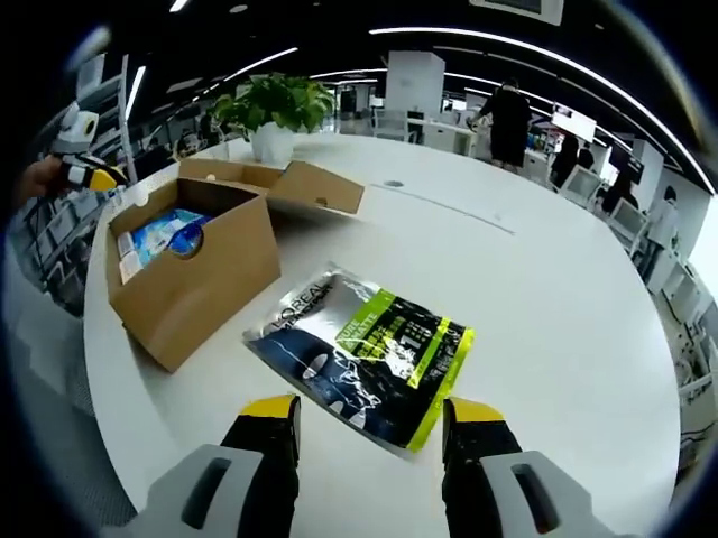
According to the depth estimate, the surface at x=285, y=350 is 172 mm from the camera.
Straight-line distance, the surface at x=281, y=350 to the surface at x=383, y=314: 90 mm.
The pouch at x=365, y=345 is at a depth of 179 mm.
